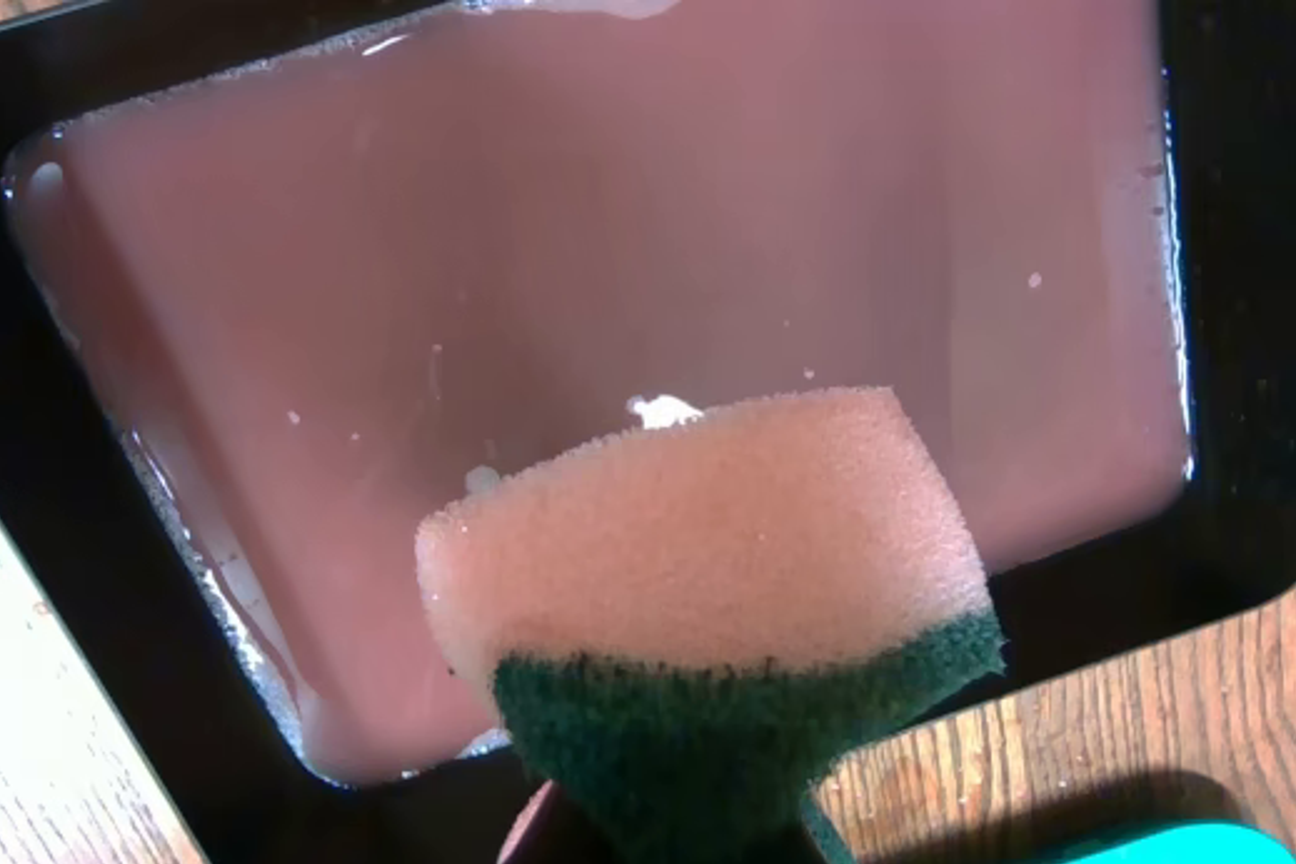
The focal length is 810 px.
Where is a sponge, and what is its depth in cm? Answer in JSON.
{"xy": [707, 595], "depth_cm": 7.0}
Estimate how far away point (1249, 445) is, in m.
0.201
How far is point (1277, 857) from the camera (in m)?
0.253
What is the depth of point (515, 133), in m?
0.174
